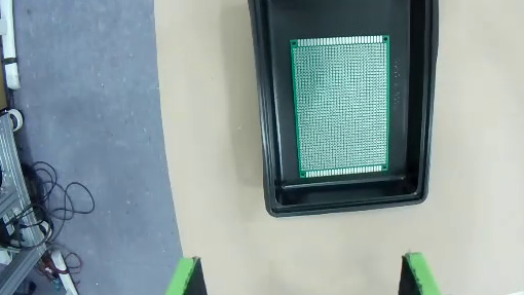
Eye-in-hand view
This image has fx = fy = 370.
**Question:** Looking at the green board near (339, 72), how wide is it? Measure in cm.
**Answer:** Close to 7.8 centimeters.

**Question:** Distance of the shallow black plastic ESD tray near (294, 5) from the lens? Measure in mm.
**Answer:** Looks like 268 millimeters.

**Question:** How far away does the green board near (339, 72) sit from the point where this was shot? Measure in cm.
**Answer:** Depth: 29.1 centimeters.

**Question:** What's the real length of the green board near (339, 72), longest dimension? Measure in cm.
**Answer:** It measures roughly 11.9 centimeters.

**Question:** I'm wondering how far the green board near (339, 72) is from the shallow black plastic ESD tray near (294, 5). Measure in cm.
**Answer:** That's roughly 6.4 centimeters.

